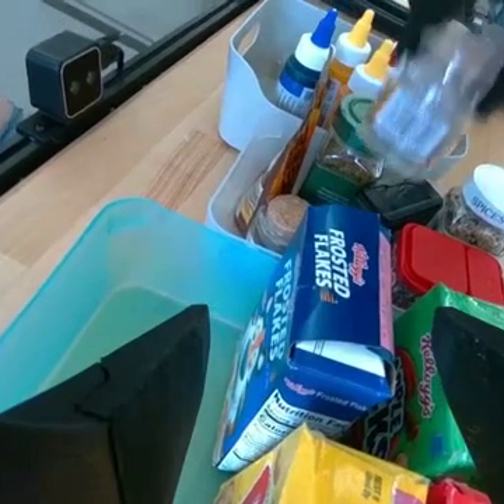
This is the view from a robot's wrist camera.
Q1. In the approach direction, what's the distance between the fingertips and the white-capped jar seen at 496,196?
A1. 0.166m

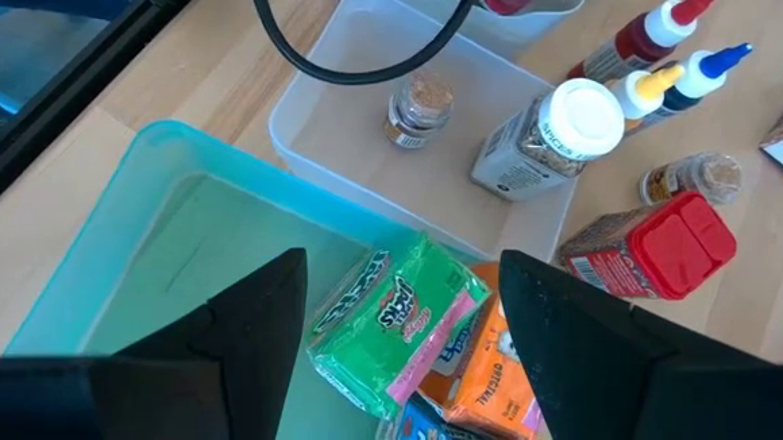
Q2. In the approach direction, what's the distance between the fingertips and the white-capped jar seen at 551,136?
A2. 0.138m

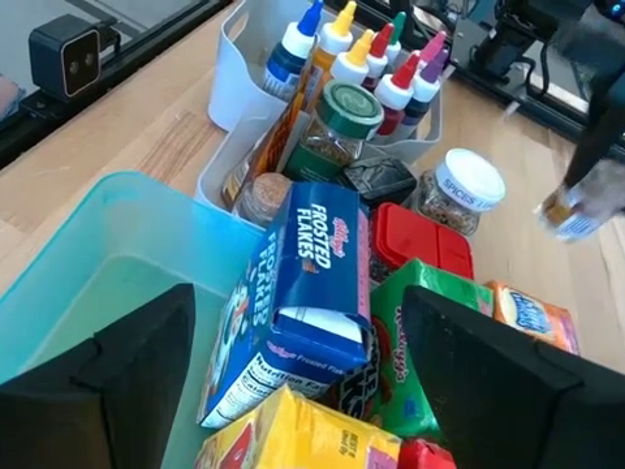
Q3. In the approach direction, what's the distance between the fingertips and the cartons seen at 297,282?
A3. 0.036m

